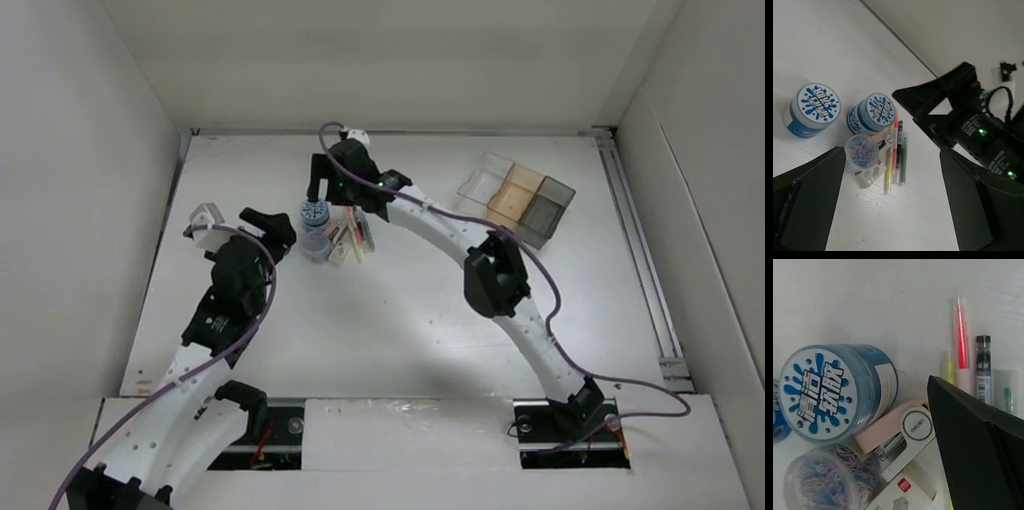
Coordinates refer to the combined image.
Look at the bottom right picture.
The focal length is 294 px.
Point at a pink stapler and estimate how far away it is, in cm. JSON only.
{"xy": [902, 430], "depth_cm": 20.8}
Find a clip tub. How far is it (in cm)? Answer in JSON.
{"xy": [828, 485], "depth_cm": 21.2}
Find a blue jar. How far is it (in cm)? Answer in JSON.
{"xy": [836, 390], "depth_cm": 18.1}
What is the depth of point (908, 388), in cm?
23.1
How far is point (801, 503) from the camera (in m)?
0.22
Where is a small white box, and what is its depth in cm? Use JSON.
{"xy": [902, 499], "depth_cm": 22.0}
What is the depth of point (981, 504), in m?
0.09
